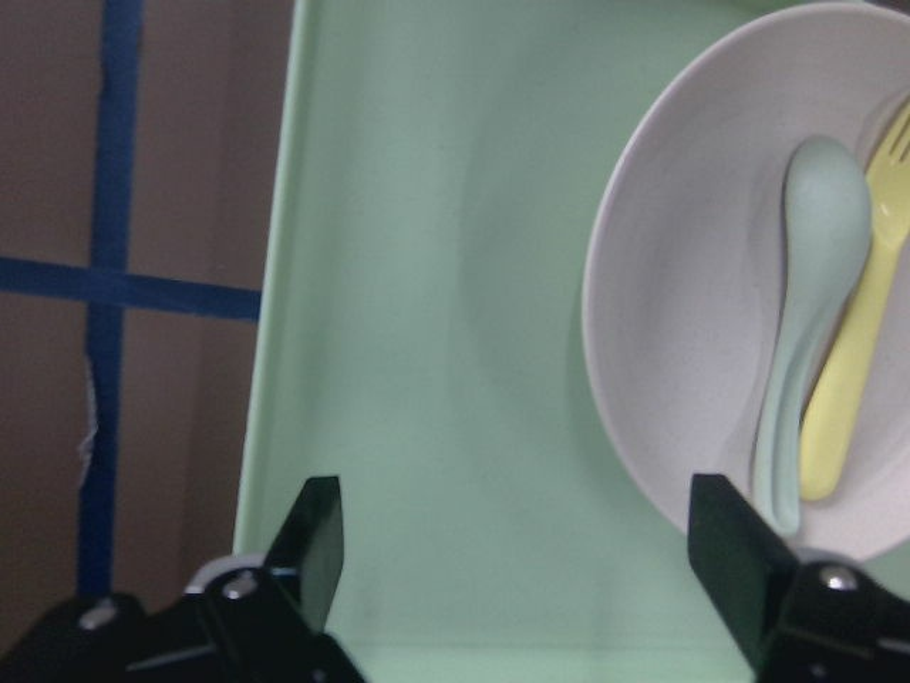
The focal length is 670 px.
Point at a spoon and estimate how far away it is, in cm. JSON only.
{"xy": [826, 192], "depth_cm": 21.9}
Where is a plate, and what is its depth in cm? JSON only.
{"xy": [687, 259], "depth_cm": 22.2}
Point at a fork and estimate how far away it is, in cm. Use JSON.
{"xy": [829, 420], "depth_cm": 23.8}
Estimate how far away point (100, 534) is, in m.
0.211
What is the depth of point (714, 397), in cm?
23.4
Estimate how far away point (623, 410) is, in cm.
21.7
